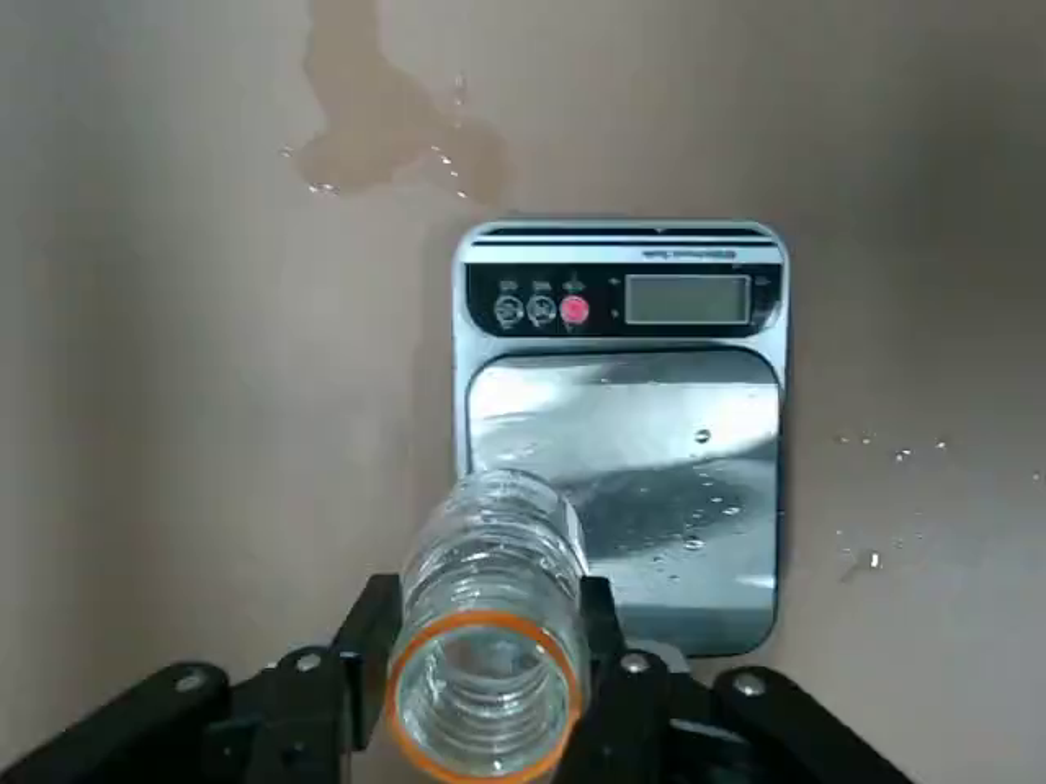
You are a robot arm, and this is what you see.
Prompt: Which way, left or right in the camera's view, would the display move if kicked on the side turned toward the puddle?
(A) left
(B) right
Response: (B) right

Prompt: Asked which side of the puddle the display is on, which answer would be the truth, right or left?
(A) left
(B) right
Response: (B) right

Prompt: Suppose the image is a map with north at the top. Is the balance north of the puddle?
(A) no
(B) yes
Response: (A) no

